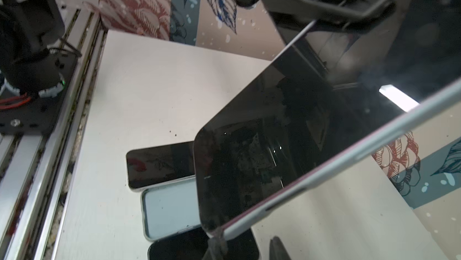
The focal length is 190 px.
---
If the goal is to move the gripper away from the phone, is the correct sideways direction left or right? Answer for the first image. left
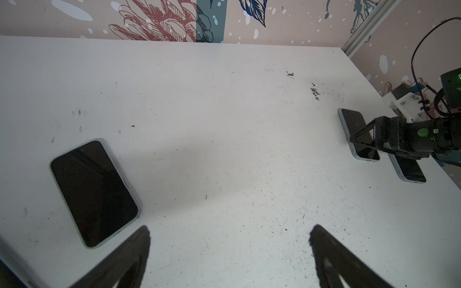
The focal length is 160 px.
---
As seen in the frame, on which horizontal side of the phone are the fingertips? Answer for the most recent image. right
